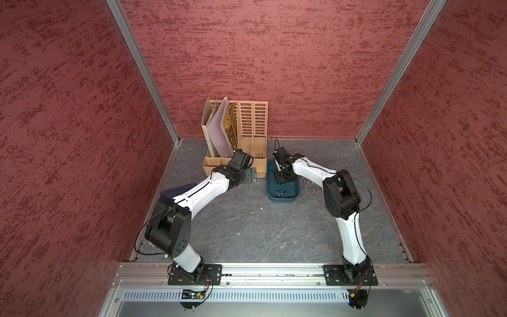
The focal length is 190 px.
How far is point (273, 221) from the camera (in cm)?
89.9
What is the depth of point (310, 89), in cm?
99.3
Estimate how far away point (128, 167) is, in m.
0.821
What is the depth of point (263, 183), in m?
1.022
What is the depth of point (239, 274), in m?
0.775
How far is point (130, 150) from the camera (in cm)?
83.1
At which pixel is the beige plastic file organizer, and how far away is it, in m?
(245, 124), 1.178 m
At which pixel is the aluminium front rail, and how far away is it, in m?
(234, 274), 0.777 m
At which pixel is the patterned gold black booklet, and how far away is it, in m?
(231, 123), 1.033 m
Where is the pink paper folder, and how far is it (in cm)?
(221, 143), 102.4 cm
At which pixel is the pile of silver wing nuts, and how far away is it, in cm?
(278, 193), 97.9 cm
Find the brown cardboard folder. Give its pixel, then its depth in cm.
(209, 110), 98.5 cm
